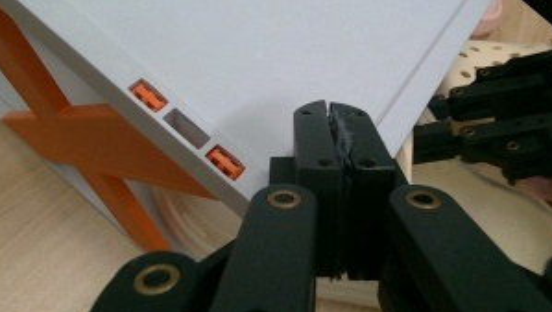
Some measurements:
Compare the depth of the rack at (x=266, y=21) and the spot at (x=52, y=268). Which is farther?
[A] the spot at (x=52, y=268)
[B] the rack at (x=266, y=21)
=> A
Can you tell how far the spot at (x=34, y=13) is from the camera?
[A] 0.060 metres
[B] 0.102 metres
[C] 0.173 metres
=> B
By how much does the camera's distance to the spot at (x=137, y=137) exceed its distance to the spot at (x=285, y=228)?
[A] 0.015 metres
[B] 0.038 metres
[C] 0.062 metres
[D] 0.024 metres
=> C
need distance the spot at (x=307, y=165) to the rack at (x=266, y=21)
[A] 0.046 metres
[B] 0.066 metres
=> B
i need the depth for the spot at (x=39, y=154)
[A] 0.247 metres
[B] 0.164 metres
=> A
